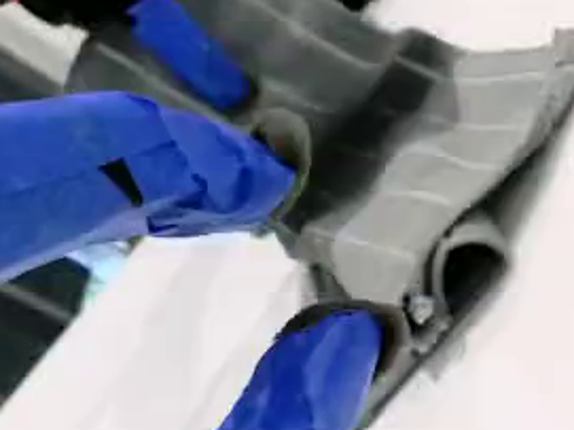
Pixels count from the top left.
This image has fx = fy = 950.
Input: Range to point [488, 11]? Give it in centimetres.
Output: The camera is 47.2 centimetres from point [488, 11].
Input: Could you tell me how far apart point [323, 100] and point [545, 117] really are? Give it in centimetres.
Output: Approximately 14.7 centimetres.
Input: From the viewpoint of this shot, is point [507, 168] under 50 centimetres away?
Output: yes
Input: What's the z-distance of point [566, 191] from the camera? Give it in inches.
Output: Roughly 12.8 inches from the viewpoint.
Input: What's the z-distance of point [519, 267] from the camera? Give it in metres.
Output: Its depth is about 0.321 metres.
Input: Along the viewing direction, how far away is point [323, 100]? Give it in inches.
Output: I'd say 18.8 inches.
